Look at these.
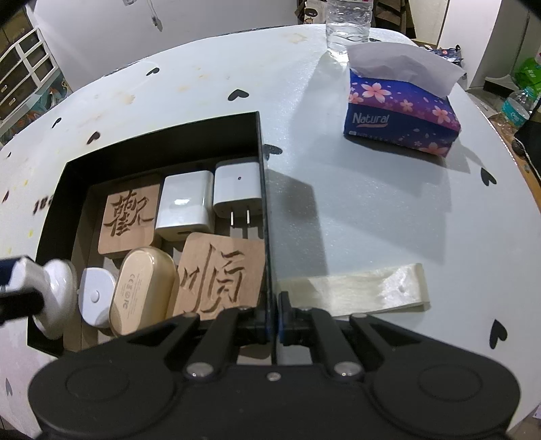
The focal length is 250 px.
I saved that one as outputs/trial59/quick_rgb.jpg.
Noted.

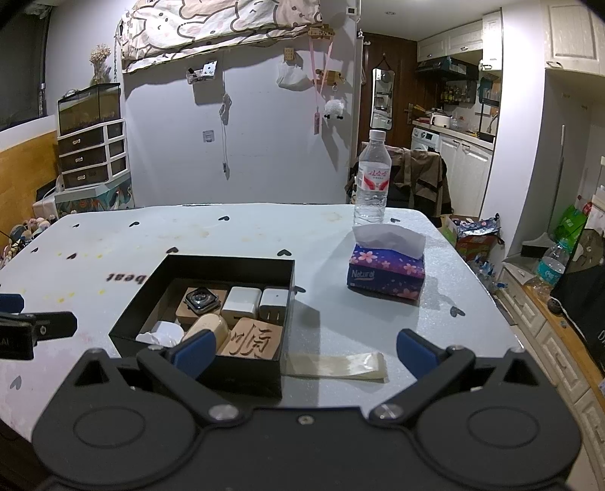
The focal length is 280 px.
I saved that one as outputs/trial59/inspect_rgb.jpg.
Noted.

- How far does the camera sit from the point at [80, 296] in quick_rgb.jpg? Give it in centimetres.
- Approximately 17.4 centimeters.
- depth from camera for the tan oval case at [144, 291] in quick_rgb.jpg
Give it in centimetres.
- Roughly 15.1 centimeters.
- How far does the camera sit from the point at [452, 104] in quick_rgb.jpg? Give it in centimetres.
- I'd say 26.5 centimeters.
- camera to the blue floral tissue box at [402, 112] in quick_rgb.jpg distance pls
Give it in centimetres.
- I'd estimate 18.8 centimeters.
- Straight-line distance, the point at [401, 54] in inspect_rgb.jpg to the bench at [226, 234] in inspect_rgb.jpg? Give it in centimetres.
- Around 337.7 centimeters.
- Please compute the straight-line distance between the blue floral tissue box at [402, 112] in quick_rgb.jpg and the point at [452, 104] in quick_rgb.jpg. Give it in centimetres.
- approx 18.2 centimeters
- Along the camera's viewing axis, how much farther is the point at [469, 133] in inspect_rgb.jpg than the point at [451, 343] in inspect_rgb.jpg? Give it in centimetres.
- That's about 165.0 centimeters.
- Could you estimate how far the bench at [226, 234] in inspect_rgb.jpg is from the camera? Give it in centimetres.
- Estimated at 59.8 centimeters.
